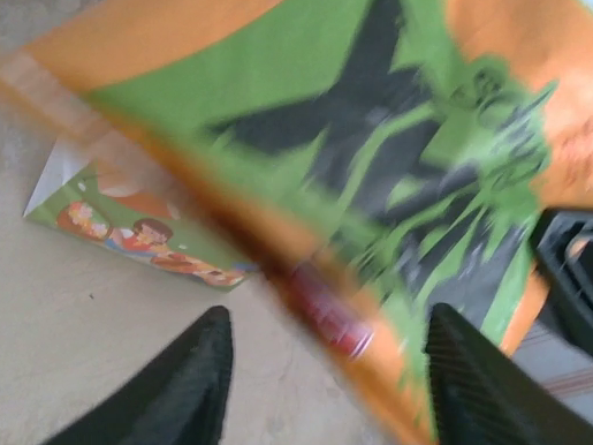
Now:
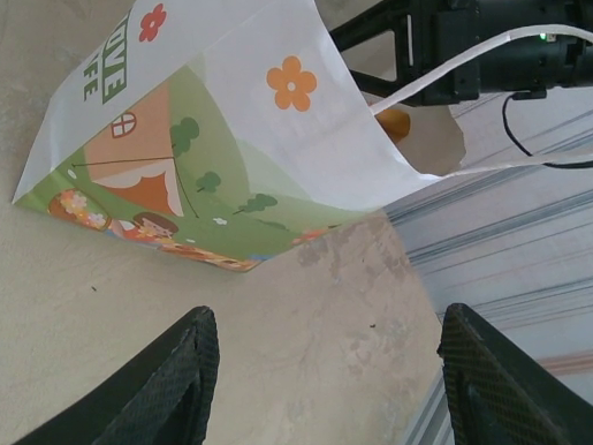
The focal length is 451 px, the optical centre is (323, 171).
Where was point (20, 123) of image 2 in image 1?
[32, 150]
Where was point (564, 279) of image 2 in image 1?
hidden
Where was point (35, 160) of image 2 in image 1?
[47, 178]
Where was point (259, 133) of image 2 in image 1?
hidden
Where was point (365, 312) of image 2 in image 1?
hidden
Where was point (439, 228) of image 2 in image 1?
hidden
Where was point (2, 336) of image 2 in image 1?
[9, 331]
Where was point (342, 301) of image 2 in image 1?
hidden
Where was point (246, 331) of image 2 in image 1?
hidden
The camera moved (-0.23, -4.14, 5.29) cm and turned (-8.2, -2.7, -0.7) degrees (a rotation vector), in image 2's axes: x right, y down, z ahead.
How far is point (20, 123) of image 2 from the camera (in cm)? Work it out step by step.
In image 1: (32, 150)
Lens distortion: small
Corrected for the turn = (32, 150) rotated by (8.2, 2.7, 0.7) degrees = (57, 83)
Parallax in y = 83 − 123 = -40 px
Pixels from centre = 83 − 171 = -88 px
Depth = (focal length × move down − pixels from centre × move ahead) ÷ parallax = (451 × (-4.14) − (-88) × 5.29) ÷ (-40) = (-1867.14 − (-465.52)) ÷ (-40) = -1401.62 ÷ (-40) = 35.0 cm
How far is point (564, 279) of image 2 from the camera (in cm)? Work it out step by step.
In image 1: hidden, so can't triangulate
Estimated depth ≈ 64.2 cm
